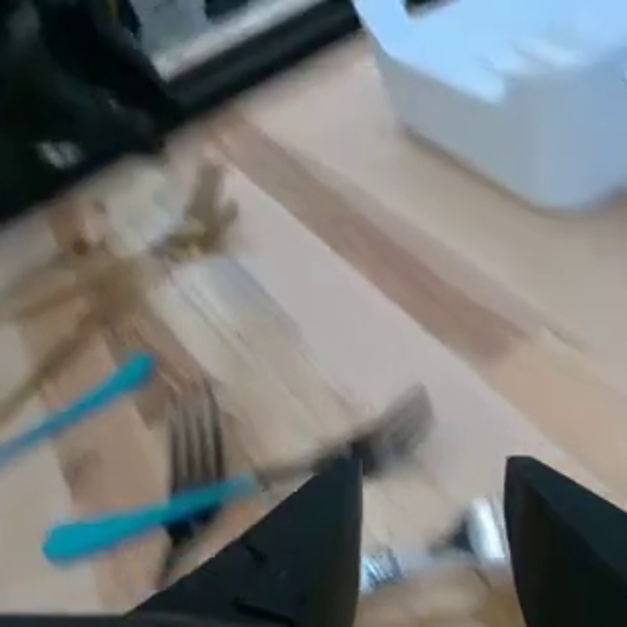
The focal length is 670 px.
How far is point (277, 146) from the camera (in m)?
0.47
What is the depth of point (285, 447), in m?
0.28
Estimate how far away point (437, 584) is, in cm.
22.5
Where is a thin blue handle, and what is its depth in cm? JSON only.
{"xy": [78, 539], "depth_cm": 27.7}
